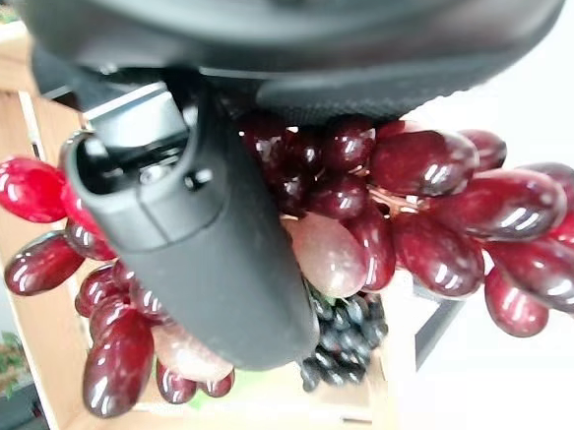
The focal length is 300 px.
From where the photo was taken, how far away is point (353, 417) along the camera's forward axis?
11.68 inches

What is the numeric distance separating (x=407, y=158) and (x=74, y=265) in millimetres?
117

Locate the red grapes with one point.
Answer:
(425,227)

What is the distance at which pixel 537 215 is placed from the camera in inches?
2.79

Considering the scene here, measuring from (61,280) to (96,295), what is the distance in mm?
13

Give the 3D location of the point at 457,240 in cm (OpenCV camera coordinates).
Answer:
(4.9, 0.7, 8.7)

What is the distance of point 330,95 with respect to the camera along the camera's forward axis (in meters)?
0.062

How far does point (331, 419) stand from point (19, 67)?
41.4 centimetres

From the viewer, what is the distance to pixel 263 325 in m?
0.068

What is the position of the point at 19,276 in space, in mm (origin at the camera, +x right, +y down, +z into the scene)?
(-86, 20, 92)

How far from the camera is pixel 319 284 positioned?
3.62 inches

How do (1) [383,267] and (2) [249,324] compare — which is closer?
(2) [249,324]

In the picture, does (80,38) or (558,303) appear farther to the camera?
(558,303)

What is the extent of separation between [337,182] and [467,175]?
1.34 inches

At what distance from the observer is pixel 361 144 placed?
0.294 ft

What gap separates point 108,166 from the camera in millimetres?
53

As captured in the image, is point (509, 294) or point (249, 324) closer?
point (249, 324)

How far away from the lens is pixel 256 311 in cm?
6.5
